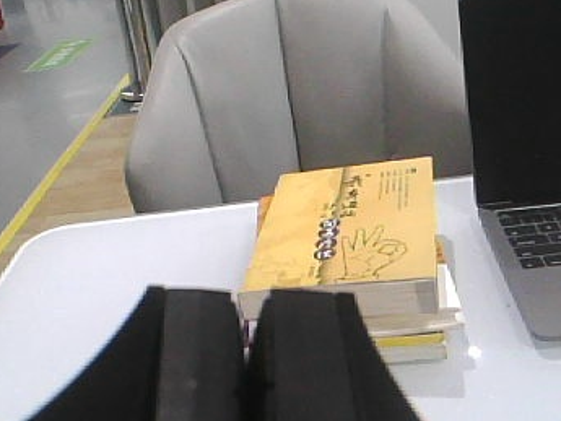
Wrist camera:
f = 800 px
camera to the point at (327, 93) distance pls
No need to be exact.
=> About 1112 millimetres
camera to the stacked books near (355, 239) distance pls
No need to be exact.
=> About 630 millimetres
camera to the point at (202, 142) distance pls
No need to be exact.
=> About 1095 millimetres
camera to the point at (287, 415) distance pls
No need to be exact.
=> About 85 millimetres
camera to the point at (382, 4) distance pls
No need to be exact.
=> About 1096 millimetres
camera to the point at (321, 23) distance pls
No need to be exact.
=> About 1098 millimetres
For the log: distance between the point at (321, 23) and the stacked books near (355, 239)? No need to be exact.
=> About 547 millimetres
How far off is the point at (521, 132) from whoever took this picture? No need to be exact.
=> About 745 millimetres
